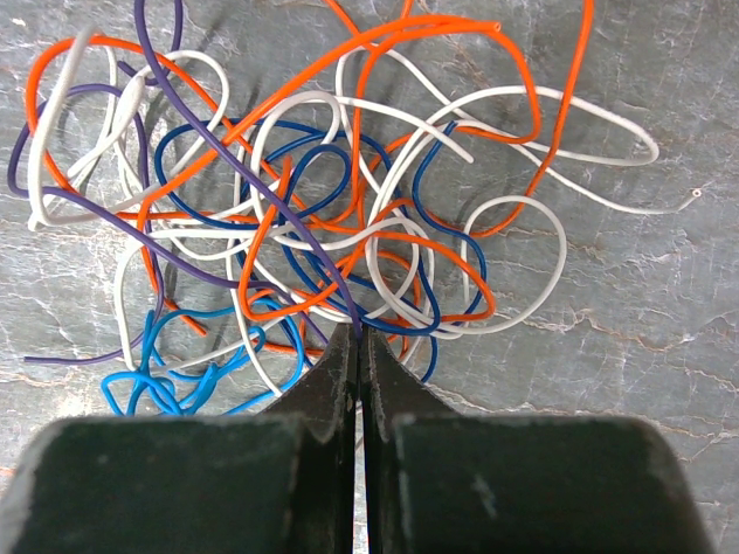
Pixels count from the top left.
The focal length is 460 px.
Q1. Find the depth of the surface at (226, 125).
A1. approximately 0.139 m

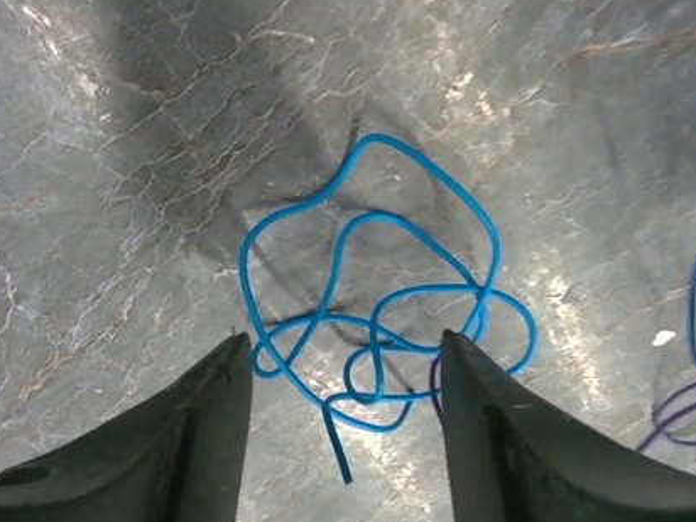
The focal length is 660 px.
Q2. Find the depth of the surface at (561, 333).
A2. approximately 0.199 m

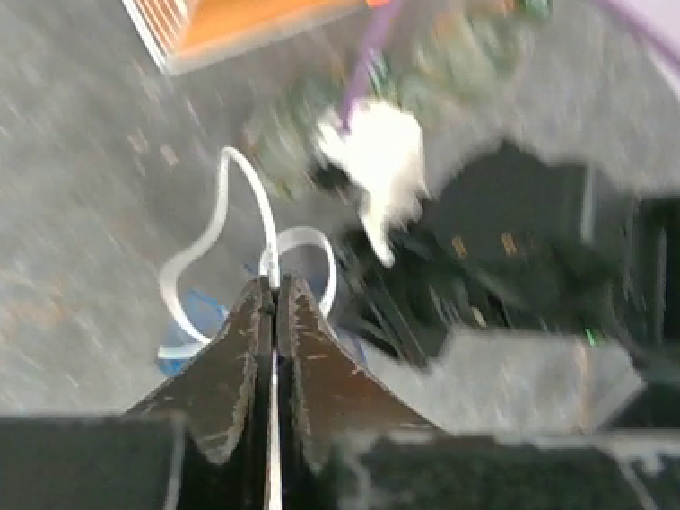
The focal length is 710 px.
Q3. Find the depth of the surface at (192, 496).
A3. approximately 0.041 m

